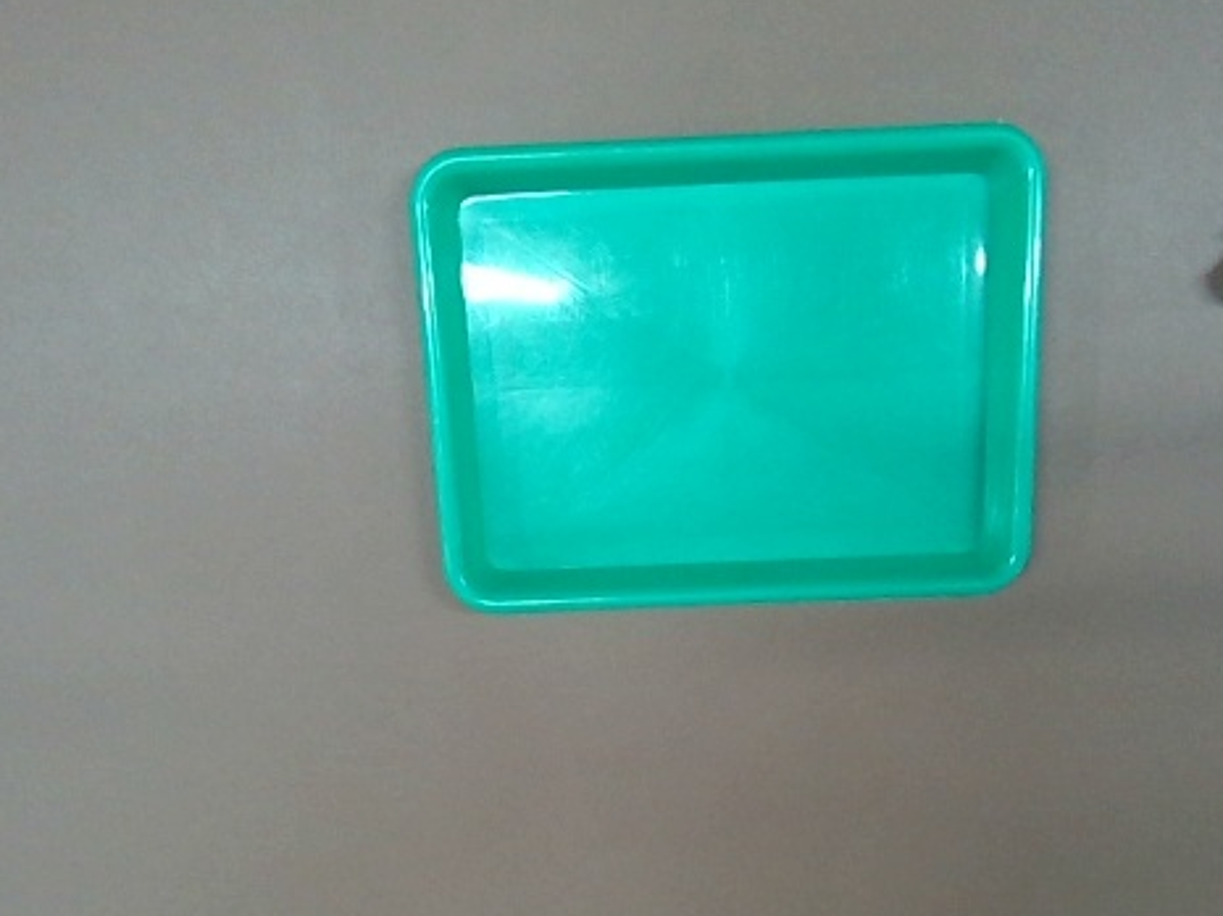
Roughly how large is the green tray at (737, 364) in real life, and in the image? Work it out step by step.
Real span: about 33.1 cm
Opposite edges: (432, 385), (1033, 356)
Span in pixels = sqrt((1033 - 432)^2 + (385 - 356)^2) = 602 px
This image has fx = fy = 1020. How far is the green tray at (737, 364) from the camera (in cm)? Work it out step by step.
Distance from the camera = focal length * real span / span in pixels = 1020 * 33.1 / 602 = 56.1 cm
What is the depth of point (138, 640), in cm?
62.2
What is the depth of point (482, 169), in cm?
53.9
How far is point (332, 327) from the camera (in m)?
0.577
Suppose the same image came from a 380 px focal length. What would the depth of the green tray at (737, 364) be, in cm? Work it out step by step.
Distance from the camera = focal length * real span / span in pixels = 380 * 33.1 / 602 = 20.9 cm
